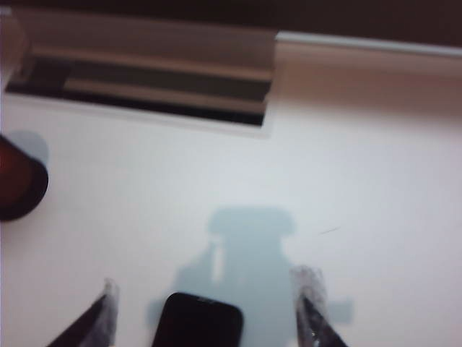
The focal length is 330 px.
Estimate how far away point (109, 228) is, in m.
0.377
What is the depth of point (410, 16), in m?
0.380
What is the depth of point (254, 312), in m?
0.332
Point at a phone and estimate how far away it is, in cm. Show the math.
Position in the image: (193, 321)
Endpoints: (160, 319), (242, 319)
Span in the image = 242 - 160 = 82 px
True span ≈ 8.1 cm
Distance = focal length * true span / span in the image = 330 * 8.1 / 82 = 32.6 cm
